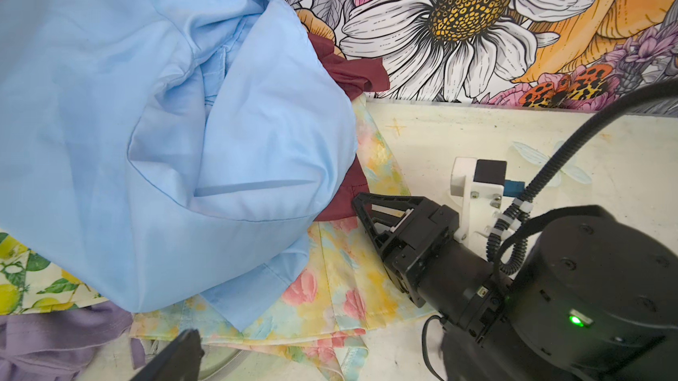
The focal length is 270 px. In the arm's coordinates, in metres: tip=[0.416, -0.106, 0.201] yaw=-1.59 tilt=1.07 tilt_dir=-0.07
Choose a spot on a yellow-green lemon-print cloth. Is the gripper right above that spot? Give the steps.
Yellow-green lemon-print cloth: at (1, 278)
Going straight down, the gripper lands at: (299, 374)
Offset right in the picture ≈ -0.220 m
Offset up in the picture ≈ 0.053 m
Picture right, in the arm's axes = (cos(yaw), sin(yaw)) = (cos(-1.59), sin(-1.59)) = (-0.019, -1.000)
Picture up, in the arm's axes = (-sin(yaw), cos(yaw)) = (1.000, -0.019)
Move = offset right × picture right + offset up × picture up = -0.220 × (-0.019, -1.000) + 0.053 × (1.000, -0.019) = (0.057, 0.219) m
Target = tip + move = (0.416, -0.106) + (0.057, 0.219) = (0.473, 0.113) m
Distance to move = √(0.057² + 0.219²) = 0.226 m
Lined up (within 0.02 m)? 0.226 ≥ 0.02, so no
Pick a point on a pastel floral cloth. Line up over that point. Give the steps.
Pastel floral cloth: at (341, 299)
Going straight down, the gripper lands at: (299, 374)
Offset right in the picture ≈ 0.038 m
Offset up in the picture ≈ 0.056 m
Picture right, in the arm's axes = (cos(yaw), sin(yaw)) = (cos(-1.59), sin(-1.59)) = (-0.019, -1.000)
Picture up, in the arm's axes = (-sin(yaw), cos(yaw)) = (1.000, -0.019)
Move = offset right × picture right + offset up × picture up = 0.038 × (-0.019, -1.000) + 0.056 × (1.000, -0.019) = (0.055, -0.039) m
Target = tip + move = (0.416, -0.106) + (0.055, -0.039) = (0.471, -0.145) m
Distance to move = √(0.055² + (-0.039)²) = 0.067 m
Lined up before moving (within 0.02 m)? 0.067 ≥ 0.02, so no
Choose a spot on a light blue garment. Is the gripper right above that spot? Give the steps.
Light blue garment: at (151, 131)
Going straight down, the gripper lands at: (299, 374)
Offset right in the picture ≈ -0.106 m
Offset up in the picture ≈ 0.120 m
Picture right, in the arm's axes = (cos(yaw), sin(yaw)) = (cos(-1.59), sin(-1.59)) = (-0.019, -1.000)
Picture up, in the arm's axes = (-sin(yaw), cos(yaw)) = (1.000, -0.019)
Move = offset right × picture right + offset up × picture up = -0.106 × (-0.019, -1.000) + 0.120 × (1.000, -0.019) = (0.122, 0.104) m
Target = tip + move = (0.416, -0.106) + (0.122, 0.104) = (0.538, -0.002) m
Distance to move = √(0.122² + 0.104²) = 0.160 m
Lined up (within 0.02 m)? 0.160 ≥ 0.02, so no
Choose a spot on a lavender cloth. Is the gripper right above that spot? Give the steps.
Lavender cloth: at (15, 358)
Going straight down, the gripper lands at: (299, 374)
Offset right in the picture ≈ -0.209 m
Offset up in the picture ≈ 0.008 m
Picture right, in the arm's axes = (cos(yaw), sin(yaw)) = (cos(-1.59), sin(-1.59)) = (-0.019, -1.000)
Picture up, in the arm's axes = (-sin(yaw), cos(yaw)) = (1.000, -0.019)
Move = offset right × picture right + offset up × picture up = -0.209 × (-0.019, -1.000) + 0.008 × (1.000, -0.019) = (0.012, 0.209) m
Target = tip + move = (0.416, -0.106) + (0.012, 0.209) = (0.428, 0.103) m
Distance to move = √(0.012² + 0.209²) = 0.209 m
Lined up (within 0.02 m)? 0.209 ≥ 0.02, so no
